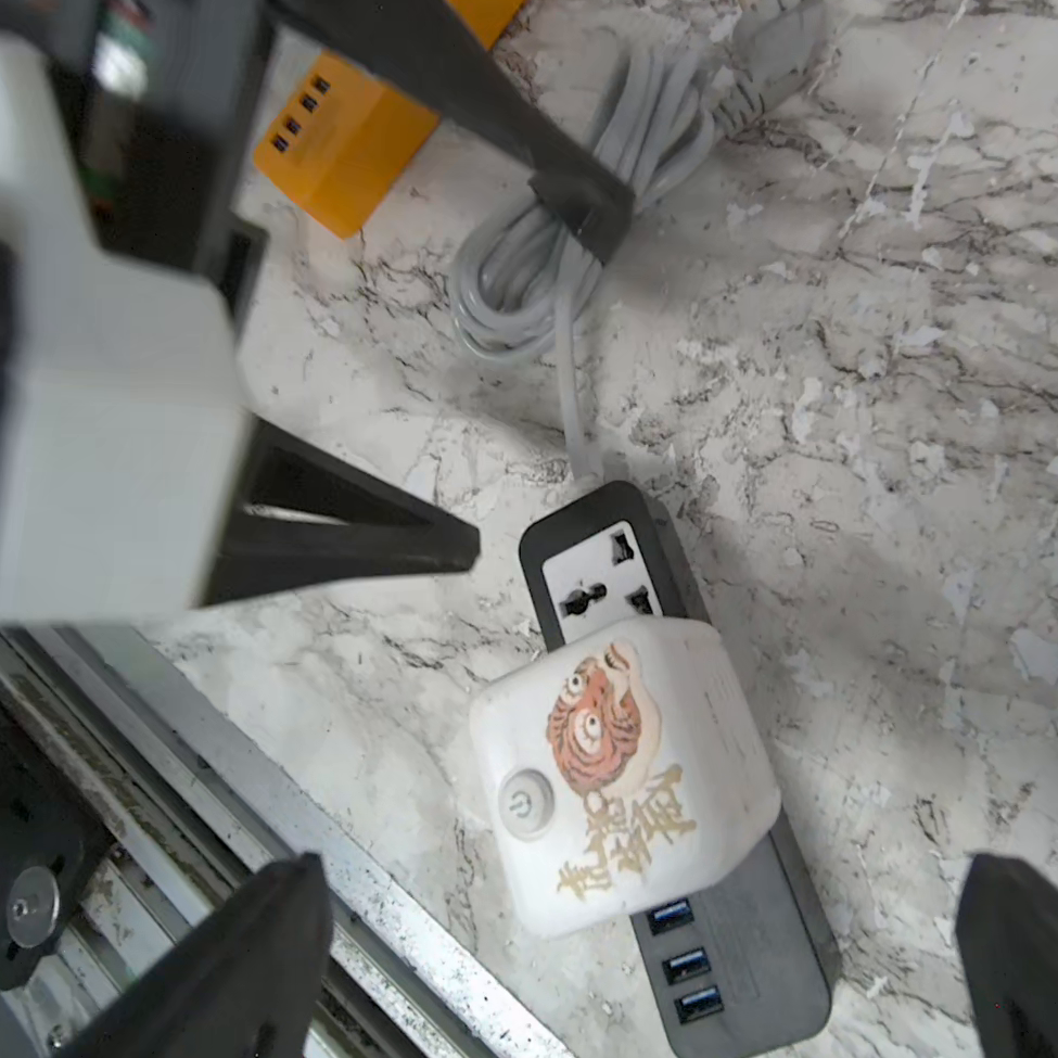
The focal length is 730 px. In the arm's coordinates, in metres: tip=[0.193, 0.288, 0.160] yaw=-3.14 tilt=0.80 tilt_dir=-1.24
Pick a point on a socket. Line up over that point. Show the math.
Socket: pixel (736, 947)
Going straight down, the gripper lands at: (721, 838)
Offset right in the picture: about -0.009 m, ignoring height (the point only appears right of the landing spot because of the viewpoint)
Offset up in the picture: about -0.035 m
Picture right, in the arm's axes = (cos(yaw), sin(yaw)) = (cos(-3.14), sin(-3.14)) = (-1.000, -0.002)
Picture up, in the arm's axes = (-sin(yaw), cos(yaw)) = (0.002, -1.000)
Move = offset right * picture right + offset up * picture up = -0.009 * (-1.000, -0.002) + (-0.035) * (0.002, -1.000) = (0.009, 0.035) m
Target = tip + move = (0.193, 0.288) + (0.009, 0.035) = (0.202, 0.323) m
Length of the move = sqrt(0.009^2 + 0.035^2) = 0.036 m
Already lined up (within 0.02 m)? 0.036 >= 0.02, so no
